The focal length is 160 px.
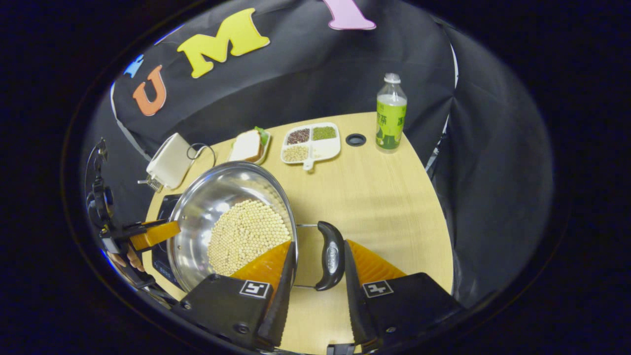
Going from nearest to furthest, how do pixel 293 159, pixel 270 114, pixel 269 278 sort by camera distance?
pixel 269 278 < pixel 293 159 < pixel 270 114

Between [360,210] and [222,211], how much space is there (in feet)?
0.86

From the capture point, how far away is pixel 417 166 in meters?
0.31

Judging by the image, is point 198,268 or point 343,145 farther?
point 343,145

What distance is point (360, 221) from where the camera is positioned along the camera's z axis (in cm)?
27.3

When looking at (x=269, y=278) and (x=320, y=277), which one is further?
(x=320, y=277)

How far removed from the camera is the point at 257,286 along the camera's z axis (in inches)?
2.55

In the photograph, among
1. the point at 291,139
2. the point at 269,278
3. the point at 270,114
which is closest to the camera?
the point at 269,278

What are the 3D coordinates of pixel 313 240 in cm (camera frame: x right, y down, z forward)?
(-0.6, 12.1, 26.7)

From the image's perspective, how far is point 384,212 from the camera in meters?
0.27

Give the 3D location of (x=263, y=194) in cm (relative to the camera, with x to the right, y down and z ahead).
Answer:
(-8.4, 2.3, 24.1)

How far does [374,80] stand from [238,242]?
2.272 ft

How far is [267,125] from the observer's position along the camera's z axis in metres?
0.65

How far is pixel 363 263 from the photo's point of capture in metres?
0.10

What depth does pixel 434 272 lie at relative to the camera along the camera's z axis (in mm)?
172

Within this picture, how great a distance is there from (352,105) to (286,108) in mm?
271

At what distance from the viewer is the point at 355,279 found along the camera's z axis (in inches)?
3.16

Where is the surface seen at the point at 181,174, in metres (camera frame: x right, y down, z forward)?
(-0.575, -0.032, 0.492)

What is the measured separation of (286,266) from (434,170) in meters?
1.12

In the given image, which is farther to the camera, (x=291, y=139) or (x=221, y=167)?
(x=291, y=139)

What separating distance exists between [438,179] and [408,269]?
901 mm

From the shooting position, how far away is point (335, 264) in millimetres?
119

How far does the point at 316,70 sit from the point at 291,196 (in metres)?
0.50
